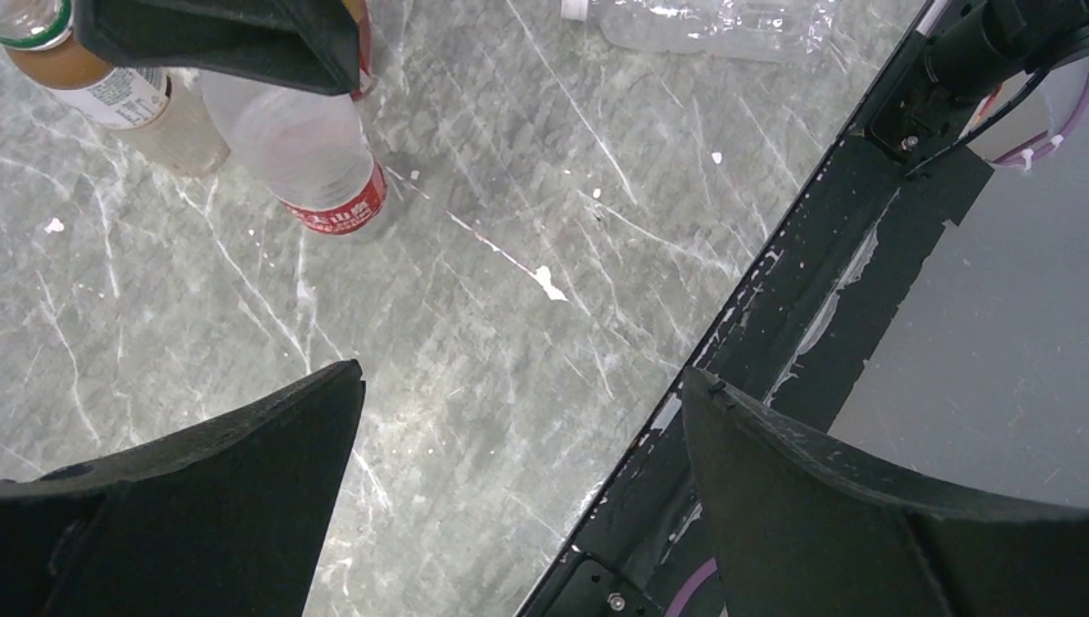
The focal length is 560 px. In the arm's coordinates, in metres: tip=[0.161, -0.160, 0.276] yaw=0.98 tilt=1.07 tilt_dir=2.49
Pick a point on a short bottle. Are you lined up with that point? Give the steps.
Short bottle: at (289, 129)
Where the gripper would land if lowered straight down: (498, 397)
Gap right in the image ≈ -0.102 m
Gap up in the image ≈ 0.117 m
Image right, in the arm's axes = (cos(yaw), sin(yaw)) = (cos(0.98), sin(0.98)) = (0.557, 0.830)
Image up, in the arm's axes = (-sin(yaw), cos(yaw)) = (-0.830, 0.557)
Move = gap right · image right + gap up · image up = -0.102 · (0.557, 0.830) + 0.117 · (-0.830, 0.557) = (-0.154, -0.019) m
Target = tip + move = (0.161, -0.160) + (-0.154, -0.019) = (0.007, -0.179) m
Distance to move = √((-0.154)² + (-0.019)²) = 0.155 m
Lined up (within 0.02 m)? 0.155 ≥ 0.02, so no
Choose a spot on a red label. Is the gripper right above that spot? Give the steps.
Red label: at (338, 221)
Where the gripper would land if lowered straight down: (498, 397)
Gap right in the image ≈ -0.105 m
Gap up in the image ≈ 0.106 m
Image right, in the arm's axes = (cos(yaw), sin(yaw)) = (cos(0.98), sin(0.98)) = (0.557, 0.830)
Image up, in the arm's axes = (-sin(yaw), cos(yaw)) = (-0.830, 0.557)
Move = gap right · image right + gap up · image up = -0.105 · (0.557, 0.830) + 0.106 · (-0.830, 0.557) = (-0.146, -0.028) m
Target = tip + move = (0.161, -0.160) + (-0.146, -0.028) = (0.015, -0.188) m
Distance to move = √((-0.146)² + (-0.028)²) = 0.149 m
Lined up (within 0.02 m)? 0.149 ≥ 0.02, so no
